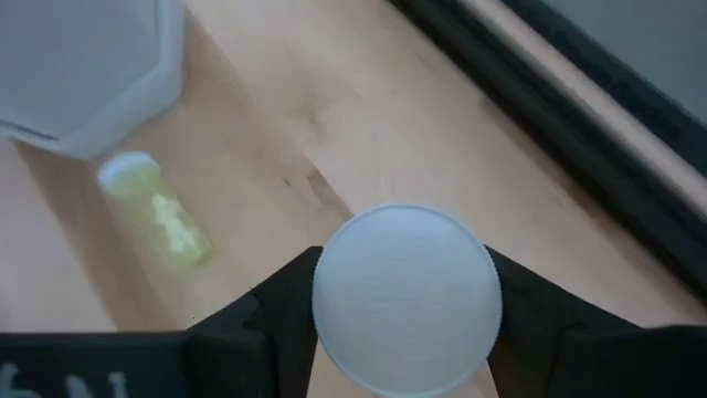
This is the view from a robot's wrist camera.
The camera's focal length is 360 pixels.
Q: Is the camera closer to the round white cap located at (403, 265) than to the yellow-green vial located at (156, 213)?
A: Yes.
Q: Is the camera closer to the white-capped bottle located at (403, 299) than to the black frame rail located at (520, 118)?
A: Yes.
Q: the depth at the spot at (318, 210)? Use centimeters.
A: 19 cm.
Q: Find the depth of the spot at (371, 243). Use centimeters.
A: 9 cm.
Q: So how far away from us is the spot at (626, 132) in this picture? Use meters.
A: 0.16 m.
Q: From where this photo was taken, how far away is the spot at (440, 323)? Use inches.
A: 3 in.
